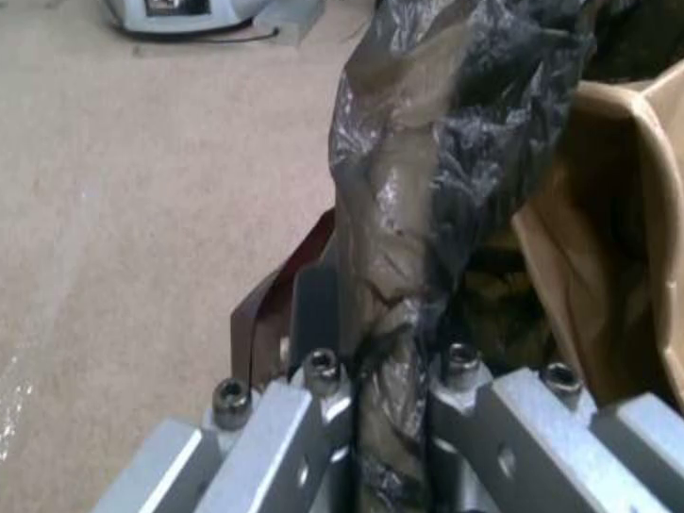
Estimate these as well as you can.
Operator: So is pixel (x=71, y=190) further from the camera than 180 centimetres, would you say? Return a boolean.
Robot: False
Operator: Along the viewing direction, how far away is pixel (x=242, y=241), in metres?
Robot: 0.775 metres
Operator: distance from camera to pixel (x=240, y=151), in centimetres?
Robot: 95.1 centimetres
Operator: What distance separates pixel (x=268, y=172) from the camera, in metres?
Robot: 0.909 metres
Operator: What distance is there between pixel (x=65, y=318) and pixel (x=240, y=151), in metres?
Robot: 0.415 metres
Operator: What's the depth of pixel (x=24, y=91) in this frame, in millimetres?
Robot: 1090 millimetres
